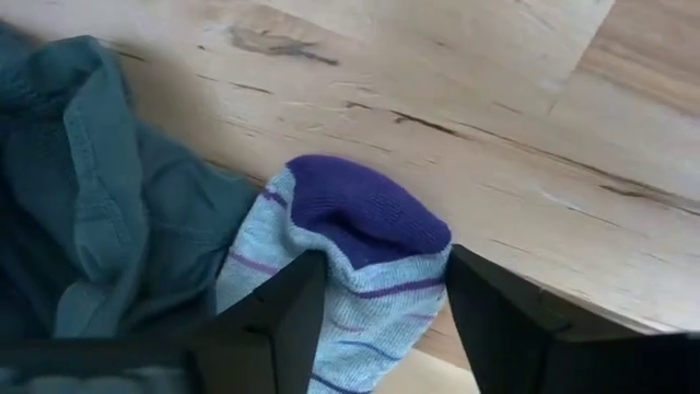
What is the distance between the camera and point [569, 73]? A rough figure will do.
8 centimetres
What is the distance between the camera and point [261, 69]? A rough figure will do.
9 centimetres
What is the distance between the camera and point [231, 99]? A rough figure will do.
10 centimetres
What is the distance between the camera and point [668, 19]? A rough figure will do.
7 centimetres
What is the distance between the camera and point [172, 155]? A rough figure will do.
10 centimetres
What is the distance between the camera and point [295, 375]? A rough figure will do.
7 centimetres
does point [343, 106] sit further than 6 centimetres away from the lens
yes
